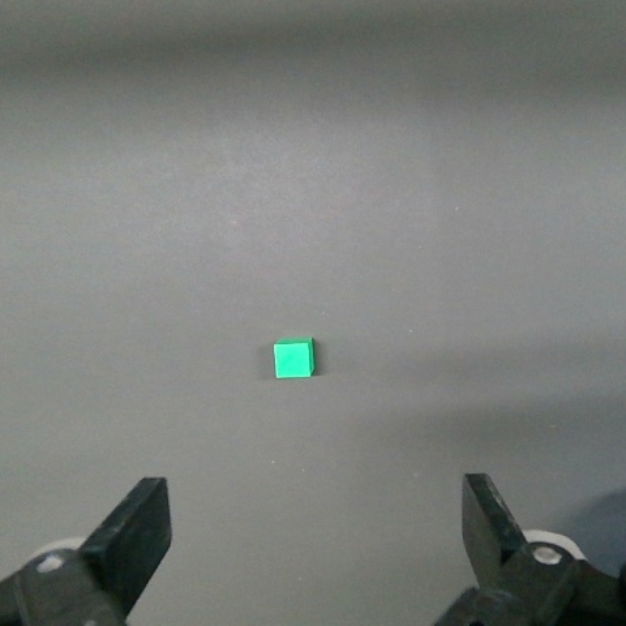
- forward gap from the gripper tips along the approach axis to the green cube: 0.363 m.
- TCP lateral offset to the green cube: 0.051 m left.
